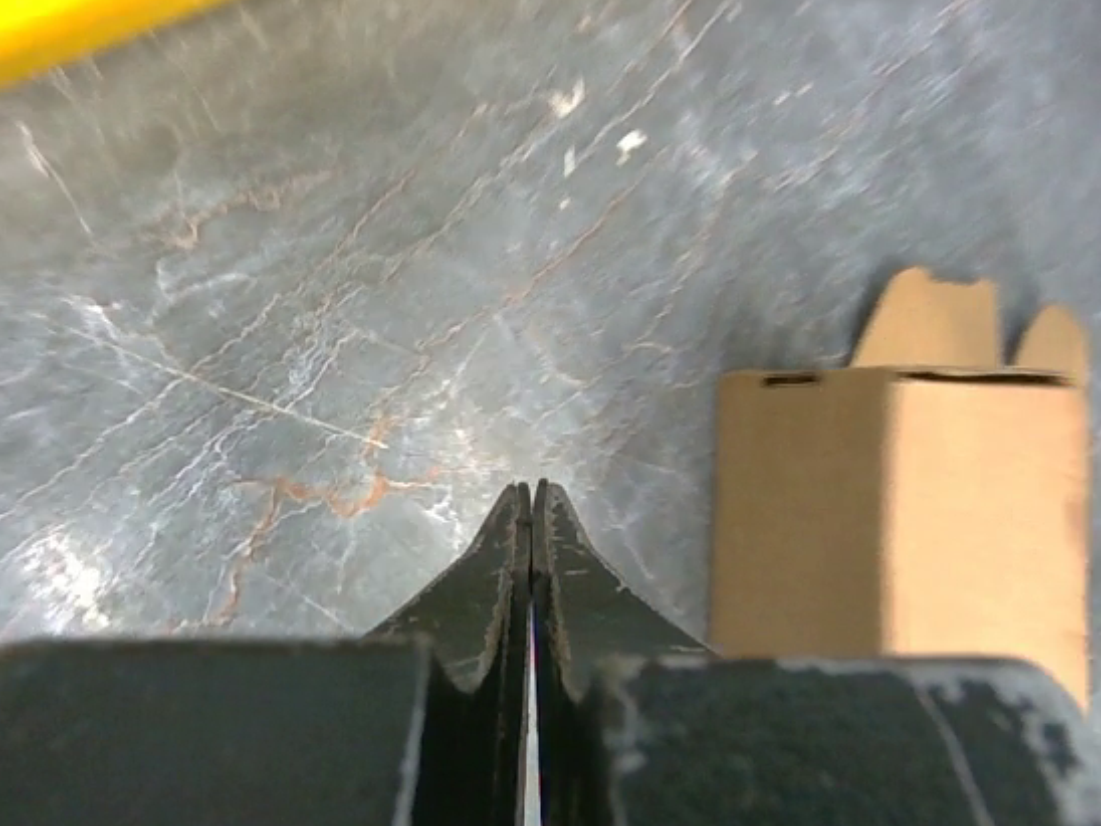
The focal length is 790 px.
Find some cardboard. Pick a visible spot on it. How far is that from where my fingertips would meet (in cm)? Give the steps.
Where the fingertips would meet: pixel (530, 507), depth ≈ 14.9 cm
Cardboard: pixel (903, 491), depth ≈ 17.7 cm
Ahead = object depth - fingertip depth = 17.7 - 14.9 = 2.8 cm
Right of the fingertips ≈ 8.4 cm
Down from the fingertips ≈ 0.0 cm
Straight-line distance = sqrt(ahead^2 + right^2 + down^2) = sqrt(2.8^2 + 8.4^2 + 0.0^2) = 8.9 cm
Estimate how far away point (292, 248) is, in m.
0.210
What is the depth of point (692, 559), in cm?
26.2
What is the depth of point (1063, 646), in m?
0.184
